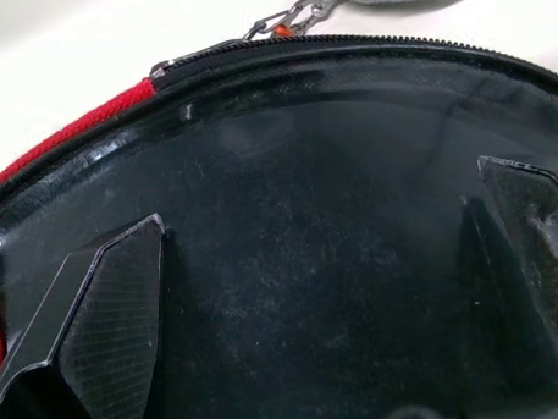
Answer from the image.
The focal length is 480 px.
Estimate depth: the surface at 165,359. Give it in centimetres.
9.2 centimetres
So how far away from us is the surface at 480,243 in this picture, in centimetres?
9.7 centimetres
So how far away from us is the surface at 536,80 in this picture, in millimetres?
110 millimetres
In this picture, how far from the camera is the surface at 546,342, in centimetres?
8.2 centimetres
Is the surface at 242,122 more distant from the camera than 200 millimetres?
no
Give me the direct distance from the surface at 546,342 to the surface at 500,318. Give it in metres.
0.010 metres
